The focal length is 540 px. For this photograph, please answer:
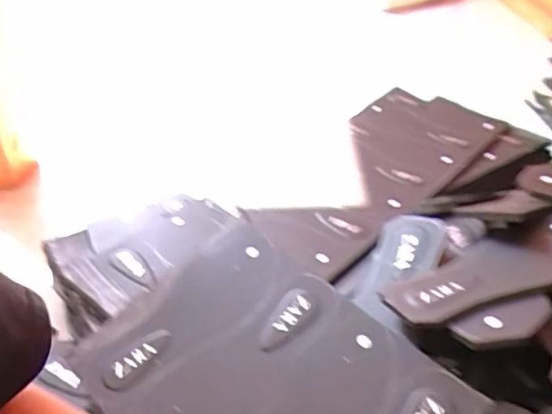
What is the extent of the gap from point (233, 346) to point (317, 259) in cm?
18.1

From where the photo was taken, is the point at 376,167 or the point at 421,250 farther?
the point at 376,167

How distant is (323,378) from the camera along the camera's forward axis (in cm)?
53.5

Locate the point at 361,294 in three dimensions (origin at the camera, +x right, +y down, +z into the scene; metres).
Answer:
(0.098, 0.101, 0.624)

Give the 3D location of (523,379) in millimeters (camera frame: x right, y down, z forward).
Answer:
(247, 171, 543)

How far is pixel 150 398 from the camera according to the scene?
539 mm

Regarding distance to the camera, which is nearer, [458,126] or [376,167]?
[376,167]

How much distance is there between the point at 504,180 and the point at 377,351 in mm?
452

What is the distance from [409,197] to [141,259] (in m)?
0.414

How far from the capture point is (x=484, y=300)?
0.537m

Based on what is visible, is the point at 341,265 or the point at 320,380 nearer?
the point at 320,380

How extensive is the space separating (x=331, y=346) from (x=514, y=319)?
0.580 ft

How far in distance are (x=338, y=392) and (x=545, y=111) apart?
96.0 centimetres

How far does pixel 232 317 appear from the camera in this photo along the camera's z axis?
1.928ft

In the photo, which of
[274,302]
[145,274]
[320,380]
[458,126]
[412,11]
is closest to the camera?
[320,380]

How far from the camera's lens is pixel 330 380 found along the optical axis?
1.748 feet

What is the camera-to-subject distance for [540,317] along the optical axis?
50.6 centimetres

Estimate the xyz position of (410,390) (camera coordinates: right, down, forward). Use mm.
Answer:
(125, 171, 506)

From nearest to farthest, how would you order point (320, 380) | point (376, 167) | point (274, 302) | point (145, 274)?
point (320, 380) < point (274, 302) < point (145, 274) < point (376, 167)

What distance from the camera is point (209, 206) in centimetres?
80.9

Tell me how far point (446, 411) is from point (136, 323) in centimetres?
32.9

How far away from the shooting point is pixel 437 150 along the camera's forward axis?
3.143 ft

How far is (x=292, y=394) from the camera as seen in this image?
53.0 centimetres
